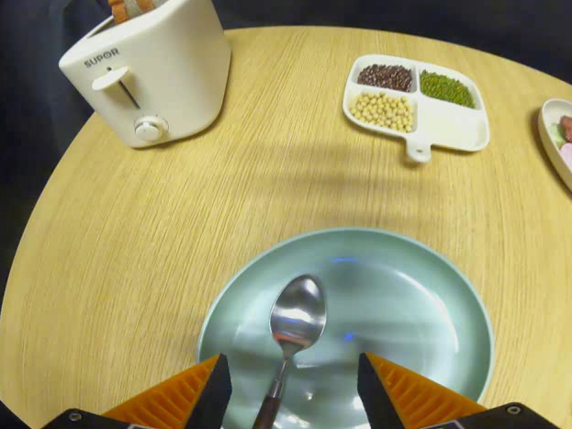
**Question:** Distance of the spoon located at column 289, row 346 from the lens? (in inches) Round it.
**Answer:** 8 in

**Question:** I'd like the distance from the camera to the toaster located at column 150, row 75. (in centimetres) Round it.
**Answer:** 23 cm

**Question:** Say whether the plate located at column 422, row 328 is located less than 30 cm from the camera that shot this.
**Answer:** Yes

